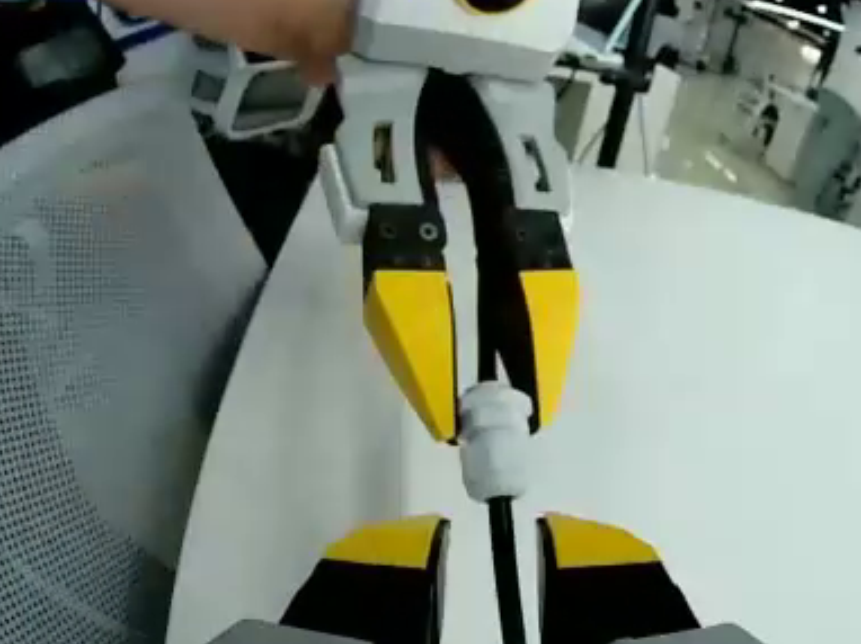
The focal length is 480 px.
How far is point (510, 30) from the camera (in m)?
0.146
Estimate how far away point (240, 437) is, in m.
0.221
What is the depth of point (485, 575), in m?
0.187
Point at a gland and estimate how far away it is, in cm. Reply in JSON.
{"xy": [494, 431], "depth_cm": 12.0}
